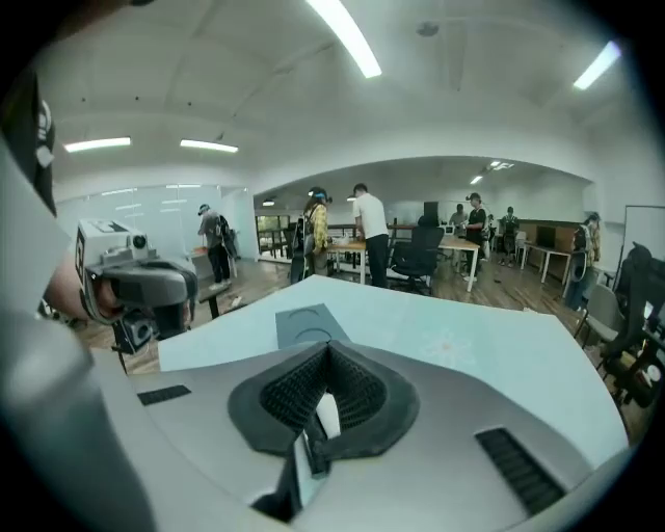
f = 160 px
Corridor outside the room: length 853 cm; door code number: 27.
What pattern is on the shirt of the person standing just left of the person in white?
A plaid or checked pattern
Compared with the point at (307, 175), is the point at (379, 163) closer to the camera?
Yes.
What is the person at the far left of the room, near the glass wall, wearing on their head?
A cap
Of the point at (264, 259) and the point at (251, 278), is the latter farther from the camera?
No.
Between the point seen at (304, 325) and the point at (227, 274), which is further from where the shot was taken?
point at (227, 274)
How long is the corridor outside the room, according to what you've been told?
The corridor is 853 cm long.
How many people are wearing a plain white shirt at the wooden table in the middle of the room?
There is one person in a white shirt there.
